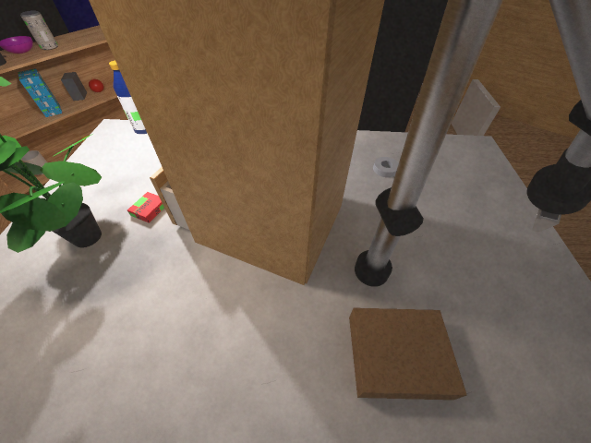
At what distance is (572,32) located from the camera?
0.825 ft

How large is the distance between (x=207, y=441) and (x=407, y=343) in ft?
1.101

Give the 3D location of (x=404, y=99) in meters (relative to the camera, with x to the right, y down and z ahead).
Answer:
(0.840, -0.939, 2.170)

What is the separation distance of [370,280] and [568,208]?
1.068 ft

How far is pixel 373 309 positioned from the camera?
0.493 metres

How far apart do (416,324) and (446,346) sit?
53 mm

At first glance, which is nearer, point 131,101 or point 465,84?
point 465,84

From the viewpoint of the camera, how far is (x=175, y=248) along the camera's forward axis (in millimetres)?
622

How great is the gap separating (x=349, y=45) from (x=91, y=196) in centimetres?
72.4

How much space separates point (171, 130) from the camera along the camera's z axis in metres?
0.393

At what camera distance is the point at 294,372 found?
1.541 ft

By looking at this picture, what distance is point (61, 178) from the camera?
54.3 cm

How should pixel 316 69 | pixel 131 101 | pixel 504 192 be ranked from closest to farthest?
pixel 316 69, pixel 504 192, pixel 131 101

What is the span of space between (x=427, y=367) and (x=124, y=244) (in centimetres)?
63.8

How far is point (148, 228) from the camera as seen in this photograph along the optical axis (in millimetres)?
656

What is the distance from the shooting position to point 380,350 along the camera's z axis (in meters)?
0.450

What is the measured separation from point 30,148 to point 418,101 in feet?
5.962

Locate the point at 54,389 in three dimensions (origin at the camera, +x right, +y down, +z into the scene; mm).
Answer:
(-383, 266, 448)

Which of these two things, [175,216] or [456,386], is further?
[175,216]

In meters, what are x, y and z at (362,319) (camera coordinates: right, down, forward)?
(0.114, 0.167, 0.481)

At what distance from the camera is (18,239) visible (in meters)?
0.464

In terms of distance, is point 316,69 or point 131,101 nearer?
point 316,69

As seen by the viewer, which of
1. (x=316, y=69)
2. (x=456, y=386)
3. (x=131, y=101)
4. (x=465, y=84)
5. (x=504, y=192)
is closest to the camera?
(x=316, y=69)
